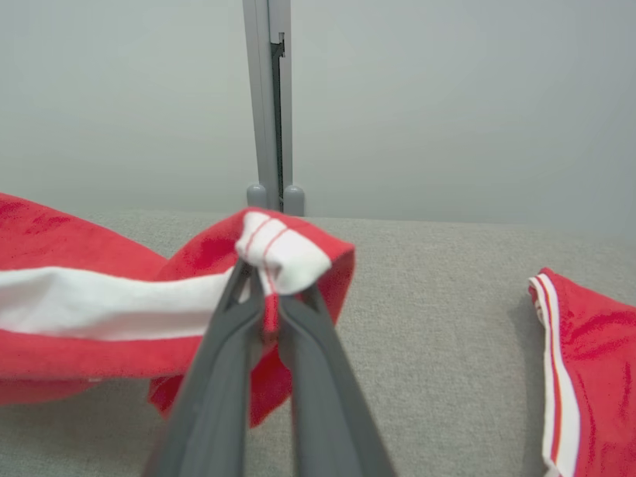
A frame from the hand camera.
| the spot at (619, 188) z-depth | 64 centimetres. |
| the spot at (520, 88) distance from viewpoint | 55 centimetres. |
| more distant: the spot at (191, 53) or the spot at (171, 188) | The spot at (171, 188). |
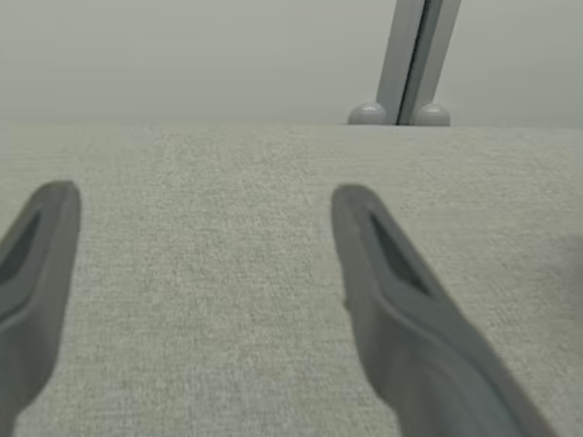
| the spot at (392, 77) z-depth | 69 centimetres. |
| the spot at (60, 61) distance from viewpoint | 61 centimetres. |
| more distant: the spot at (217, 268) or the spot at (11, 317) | The spot at (217, 268). |
